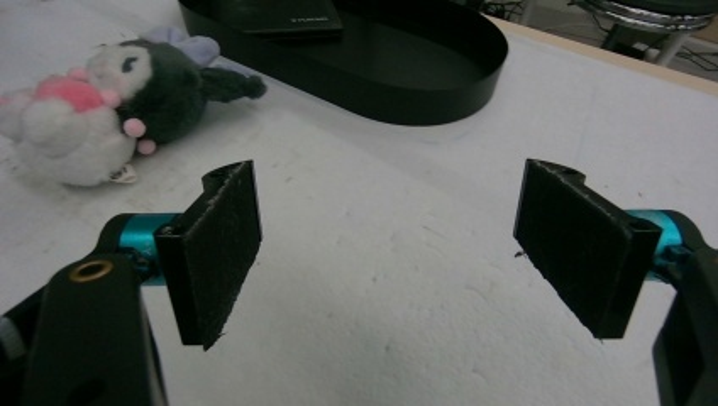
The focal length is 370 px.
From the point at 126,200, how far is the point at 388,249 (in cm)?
14.6

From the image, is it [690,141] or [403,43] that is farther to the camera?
[403,43]

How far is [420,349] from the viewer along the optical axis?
0.521ft

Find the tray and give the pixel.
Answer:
[441,90]

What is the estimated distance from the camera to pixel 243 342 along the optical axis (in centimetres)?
15.6

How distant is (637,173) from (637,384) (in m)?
0.143

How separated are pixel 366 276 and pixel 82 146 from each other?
0.515 ft

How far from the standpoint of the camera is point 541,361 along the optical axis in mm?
158

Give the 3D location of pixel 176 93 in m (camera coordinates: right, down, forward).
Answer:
(-0.103, -0.062, 0.207)

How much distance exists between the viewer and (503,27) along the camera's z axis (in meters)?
0.406

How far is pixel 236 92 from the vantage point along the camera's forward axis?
0.761 ft

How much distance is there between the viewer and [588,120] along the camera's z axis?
27.3cm

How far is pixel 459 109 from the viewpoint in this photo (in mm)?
255

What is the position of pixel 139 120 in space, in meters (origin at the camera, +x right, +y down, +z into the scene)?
(-0.119, -0.045, 0.200)

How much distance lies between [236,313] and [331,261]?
50mm

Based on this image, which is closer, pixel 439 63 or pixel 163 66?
pixel 163 66

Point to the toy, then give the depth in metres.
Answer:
[93,105], 0.186 metres

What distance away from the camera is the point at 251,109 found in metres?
0.259

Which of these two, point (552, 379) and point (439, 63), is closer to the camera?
point (552, 379)
